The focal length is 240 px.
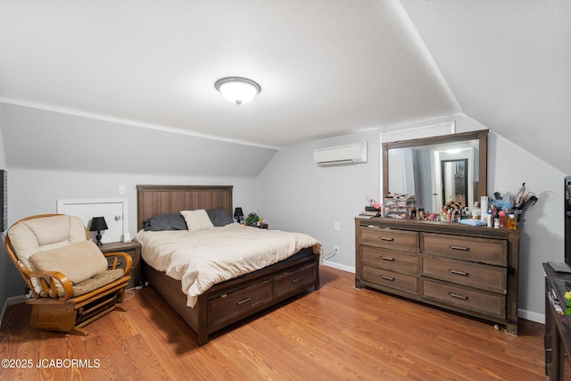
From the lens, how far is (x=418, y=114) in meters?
2.83

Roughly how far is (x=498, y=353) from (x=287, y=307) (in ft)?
6.08

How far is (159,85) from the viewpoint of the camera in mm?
1977

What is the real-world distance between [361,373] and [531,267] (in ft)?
6.83

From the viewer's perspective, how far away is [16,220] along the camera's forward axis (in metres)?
2.81

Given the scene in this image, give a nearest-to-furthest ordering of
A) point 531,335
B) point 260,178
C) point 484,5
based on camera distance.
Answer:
point 484,5, point 531,335, point 260,178

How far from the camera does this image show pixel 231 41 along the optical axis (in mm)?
1401

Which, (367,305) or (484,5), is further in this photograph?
(367,305)

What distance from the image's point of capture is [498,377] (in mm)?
1693

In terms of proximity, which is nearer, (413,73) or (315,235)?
(413,73)

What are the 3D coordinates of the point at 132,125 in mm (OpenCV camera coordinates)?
(-1881, -801, 2994)

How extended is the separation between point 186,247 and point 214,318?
798 mm

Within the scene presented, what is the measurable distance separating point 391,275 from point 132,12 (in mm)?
3218

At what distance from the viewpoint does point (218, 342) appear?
2.12 meters

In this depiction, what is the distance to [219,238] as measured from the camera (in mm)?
3090

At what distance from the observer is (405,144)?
326 centimetres

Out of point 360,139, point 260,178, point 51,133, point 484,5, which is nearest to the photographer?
point 484,5

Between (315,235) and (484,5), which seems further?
(315,235)

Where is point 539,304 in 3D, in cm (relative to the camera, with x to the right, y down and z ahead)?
(250, 112, 240)

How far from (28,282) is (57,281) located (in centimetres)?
24

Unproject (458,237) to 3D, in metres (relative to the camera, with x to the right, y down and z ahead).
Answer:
(1.73, 0.47, 2.44)

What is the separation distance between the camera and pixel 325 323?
240 cm

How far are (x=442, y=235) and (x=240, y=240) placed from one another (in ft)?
7.23
